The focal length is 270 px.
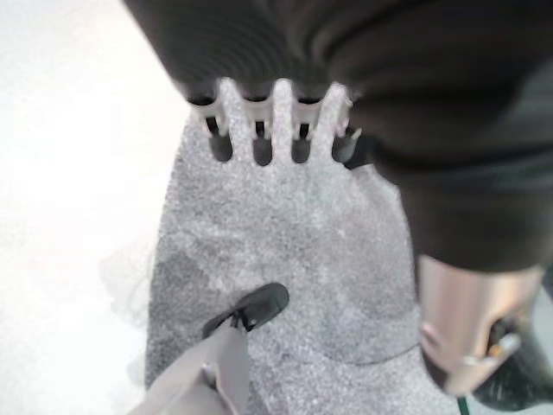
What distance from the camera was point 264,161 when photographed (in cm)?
18.6

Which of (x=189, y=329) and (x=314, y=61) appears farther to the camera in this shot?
(x=189, y=329)

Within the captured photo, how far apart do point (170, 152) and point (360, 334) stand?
599 mm

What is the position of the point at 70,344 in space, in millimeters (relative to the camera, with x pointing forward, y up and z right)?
(523, -244, -414)

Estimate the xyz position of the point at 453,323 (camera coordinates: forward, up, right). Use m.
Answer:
(0.077, -0.030, 0.049)

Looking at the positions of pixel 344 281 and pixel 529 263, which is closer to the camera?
pixel 529 263

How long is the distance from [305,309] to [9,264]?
1.981 ft

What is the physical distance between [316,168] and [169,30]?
2.033ft

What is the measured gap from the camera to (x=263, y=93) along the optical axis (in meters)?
0.107

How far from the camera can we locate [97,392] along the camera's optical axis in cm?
51.5

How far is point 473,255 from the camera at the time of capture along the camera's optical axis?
0.213ft

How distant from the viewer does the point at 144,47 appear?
0.654 meters

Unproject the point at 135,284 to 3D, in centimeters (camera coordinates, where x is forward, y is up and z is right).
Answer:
(56.0, -13.3, -30.6)

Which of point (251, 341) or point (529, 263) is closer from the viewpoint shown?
point (529, 263)

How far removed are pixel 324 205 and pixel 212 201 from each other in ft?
0.874

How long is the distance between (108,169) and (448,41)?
26.99 inches

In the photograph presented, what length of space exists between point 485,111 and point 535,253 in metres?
0.039

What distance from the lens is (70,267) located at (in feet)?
1.788

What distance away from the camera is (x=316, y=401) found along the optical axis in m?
0.568

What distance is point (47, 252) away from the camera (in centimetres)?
54.2

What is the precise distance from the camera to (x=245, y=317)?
52.8 cm
